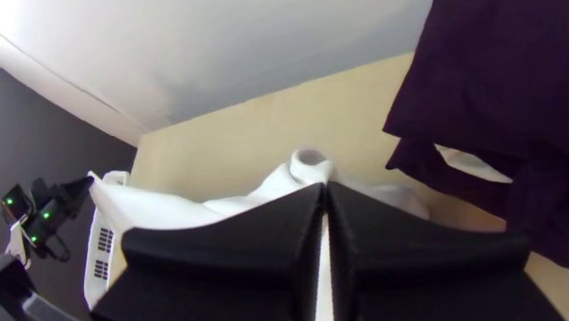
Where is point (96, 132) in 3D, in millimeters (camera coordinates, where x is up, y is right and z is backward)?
(120, -1177, -1532)

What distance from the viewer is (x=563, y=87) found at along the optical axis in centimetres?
8.2

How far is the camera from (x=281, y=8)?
445 millimetres

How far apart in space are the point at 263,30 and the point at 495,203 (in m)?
0.479

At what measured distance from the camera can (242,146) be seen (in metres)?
0.480

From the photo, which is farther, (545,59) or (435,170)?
(435,170)

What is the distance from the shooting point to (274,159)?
1.369ft

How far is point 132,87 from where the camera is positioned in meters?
0.859

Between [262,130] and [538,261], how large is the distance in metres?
0.404

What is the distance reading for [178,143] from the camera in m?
0.657

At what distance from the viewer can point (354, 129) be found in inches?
13.41

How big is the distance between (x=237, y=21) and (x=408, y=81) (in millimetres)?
415

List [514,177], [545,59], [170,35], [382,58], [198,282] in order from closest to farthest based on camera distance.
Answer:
[198,282], [545,59], [514,177], [382,58], [170,35]

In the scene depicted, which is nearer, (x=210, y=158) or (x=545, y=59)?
(x=545, y=59)

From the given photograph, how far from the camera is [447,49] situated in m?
0.147

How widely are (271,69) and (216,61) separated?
133mm

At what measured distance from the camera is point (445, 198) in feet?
0.796

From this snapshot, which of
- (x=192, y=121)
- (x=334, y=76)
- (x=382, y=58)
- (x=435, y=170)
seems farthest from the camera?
(x=192, y=121)

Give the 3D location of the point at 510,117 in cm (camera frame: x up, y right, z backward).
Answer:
(1.6, 10.6, -10.7)

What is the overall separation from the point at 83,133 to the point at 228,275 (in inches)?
74.01

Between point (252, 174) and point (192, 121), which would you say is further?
point (192, 121)

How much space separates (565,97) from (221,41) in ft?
1.929

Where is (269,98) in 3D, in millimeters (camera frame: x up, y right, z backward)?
(102, -26, -475)
